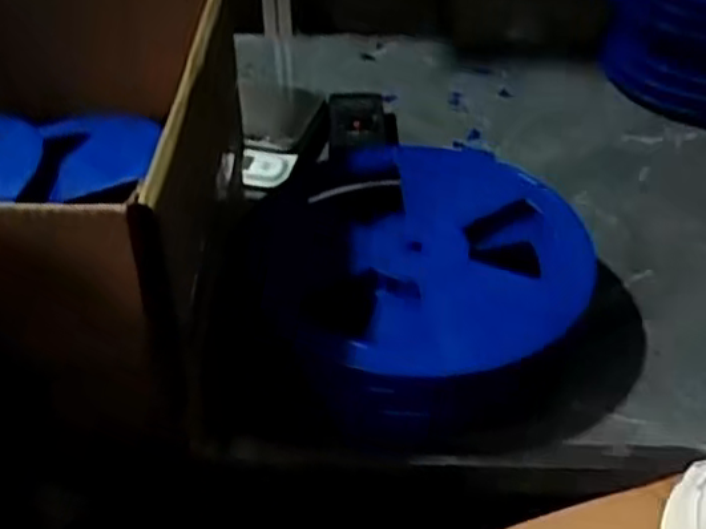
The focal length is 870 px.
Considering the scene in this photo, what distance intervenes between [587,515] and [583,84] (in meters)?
0.94

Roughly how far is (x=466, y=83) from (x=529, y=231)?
441 mm

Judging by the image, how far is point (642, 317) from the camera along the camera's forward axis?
83.6 cm

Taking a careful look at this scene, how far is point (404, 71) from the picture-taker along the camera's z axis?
1266 millimetres

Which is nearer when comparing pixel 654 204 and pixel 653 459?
pixel 653 459

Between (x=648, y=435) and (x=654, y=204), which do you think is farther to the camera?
(x=654, y=204)

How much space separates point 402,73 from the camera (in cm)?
126.1

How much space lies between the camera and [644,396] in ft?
2.44

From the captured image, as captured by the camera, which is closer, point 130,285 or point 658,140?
point 130,285

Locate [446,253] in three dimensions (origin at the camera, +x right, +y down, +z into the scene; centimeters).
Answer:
(8.7, -1.1, 81.2)

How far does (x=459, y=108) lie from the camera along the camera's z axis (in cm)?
118.2

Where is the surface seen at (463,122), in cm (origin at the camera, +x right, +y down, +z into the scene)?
(14.6, -18.7, 114.5)

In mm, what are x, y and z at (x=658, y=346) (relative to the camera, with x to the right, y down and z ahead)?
(287, 77, 812)

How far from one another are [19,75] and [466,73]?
1.988 ft

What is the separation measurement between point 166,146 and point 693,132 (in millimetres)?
782

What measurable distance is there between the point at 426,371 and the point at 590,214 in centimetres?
38.9

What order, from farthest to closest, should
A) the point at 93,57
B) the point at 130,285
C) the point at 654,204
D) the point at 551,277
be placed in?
the point at 654,204 → the point at 93,57 → the point at 551,277 → the point at 130,285

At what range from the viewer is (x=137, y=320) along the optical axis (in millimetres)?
590

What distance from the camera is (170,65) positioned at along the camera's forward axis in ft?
2.92

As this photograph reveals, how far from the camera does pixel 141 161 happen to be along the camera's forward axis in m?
0.78

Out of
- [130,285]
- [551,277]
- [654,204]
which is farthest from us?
[654,204]

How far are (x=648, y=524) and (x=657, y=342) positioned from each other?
52.2 centimetres
